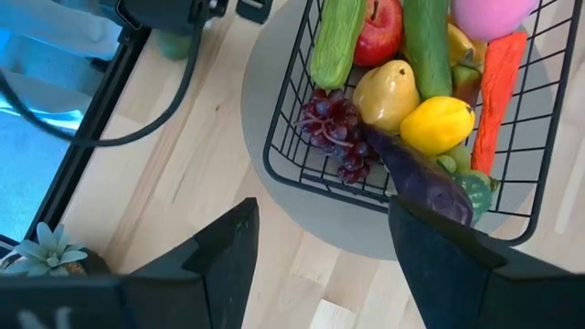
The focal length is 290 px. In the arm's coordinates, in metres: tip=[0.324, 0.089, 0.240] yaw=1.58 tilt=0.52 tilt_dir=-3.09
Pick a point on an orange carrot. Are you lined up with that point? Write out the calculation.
Orange carrot: at (505, 53)
Going straight down, the gripper lands at: (303, 211)
Offset right in the picture ~ 0.187 m
Offset up in the picture ~ 0.148 m
Picture right, in the arm's axes = (cos(yaw), sin(yaw)) = (cos(1.58), sin(1.58)) = (-0.009, 1.000)
Picture up, in the arm's axes = (-sin(yaw), cos(yaw)) = (-1.000, -0.009)
Move = offset right * picture right + offset up * picture up = 0.187 * (-0.009, 1.000) + 0.148 * (-1.000, -0.009) = (-0.150, 0.186) m
Goal = tip + move = (0.324, 0.089) + (-0.150, 0.186) = (0.174, 0.275) m
Distance to move = sqrt((-0.150)**2 + 0.186**2) = 0.239 m
Lined up (within 0.02 m)? 0.239 >= 0.02, so no
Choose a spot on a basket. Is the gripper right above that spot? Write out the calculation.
Basket: at (297, 164)
Going straight down, the gripper lands at: (303, 211)
Offset right in the picture ~ -0.008 m
Offset up in the picture ~ 0.056 m
Picture right, in the arm's axes = (cos(yaw), sin(yaw)) = (cos(1.58), sin(1.58)) = (-0.009, 1.000)
Picture up, in the arm's axes = (-sin(yaw), cos(yaw)) = (-1.000, -0.009)
Move = offset right * picture right + offset up * picture up = -0.008 * (-0.009, 1.000) + 0.056 * (-1.000, -0.009) = (-0.056, -0.009) m
Goal = tip + move = (0.324, 0.089) + (-0.056, -0.009) = (0.268, 0.080) m
Distance to move = sqrt((-0.056)**2 + (-0.009)**2) = 0.057 m
Lined up (within 0.02 m)? 0.057 >= 0.02, so no
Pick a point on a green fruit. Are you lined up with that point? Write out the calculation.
Green fruit: at (345, 14)
Going straight down, the gripper lands at: (303, 211)
Offset right in the picture ~ 0.036 m
Offset up in the picture ~ 0.181 m
Picture right, in the arm's axes = (cos(yaw), sin(yaw)) = (cos(1.58), sin(1.58)) = (-0.009, 1.000)
Picture up, in the arm's axes = (-sin(yaw), cos(yaw)) = (-1.000, -0.009)
Move = offset right * picture right + offset up * picture up = 0.036 * (-0.009, 1.000) + 0.181 * (-1.000, -0.009) = (-0.181, 0.034) m
Goal = tip + move = (0.324, 0.089) + (-0.181, 0.034) = (0.143, 0.123) m
Distance to move = sqrt((-0.181)**2 + 0.034**2) = 0.184 m
Lined up (within 0.02 m)? 0.184 >= 0.02, so no
